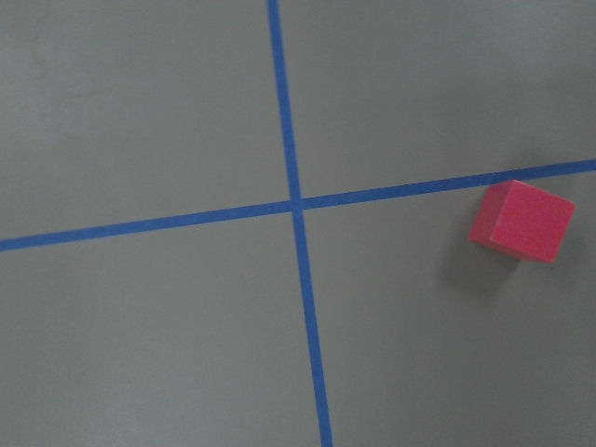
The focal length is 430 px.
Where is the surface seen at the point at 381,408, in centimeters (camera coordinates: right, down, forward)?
(7.4, 16.2, 38.2)

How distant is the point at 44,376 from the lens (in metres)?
0.393

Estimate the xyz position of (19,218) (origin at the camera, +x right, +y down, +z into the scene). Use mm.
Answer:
(-255, -6, 394)

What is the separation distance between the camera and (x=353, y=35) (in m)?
0.384

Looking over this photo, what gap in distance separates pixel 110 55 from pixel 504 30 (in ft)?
1.157

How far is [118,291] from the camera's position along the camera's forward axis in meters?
0.391

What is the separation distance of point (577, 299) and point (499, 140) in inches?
6.09

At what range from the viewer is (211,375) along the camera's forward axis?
0.387 meters

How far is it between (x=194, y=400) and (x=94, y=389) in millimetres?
92

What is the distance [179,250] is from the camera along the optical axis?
0.389m

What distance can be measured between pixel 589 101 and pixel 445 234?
0.171 m

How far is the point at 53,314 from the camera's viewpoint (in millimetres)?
393

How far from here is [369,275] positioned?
1.255ft

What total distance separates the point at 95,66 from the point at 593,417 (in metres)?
0.542

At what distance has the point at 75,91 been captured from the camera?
1.288ft

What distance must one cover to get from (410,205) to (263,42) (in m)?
0.196

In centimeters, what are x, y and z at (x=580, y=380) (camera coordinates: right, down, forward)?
(24.7, 13.6, 37.5)

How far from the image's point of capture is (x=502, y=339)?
1.241ft
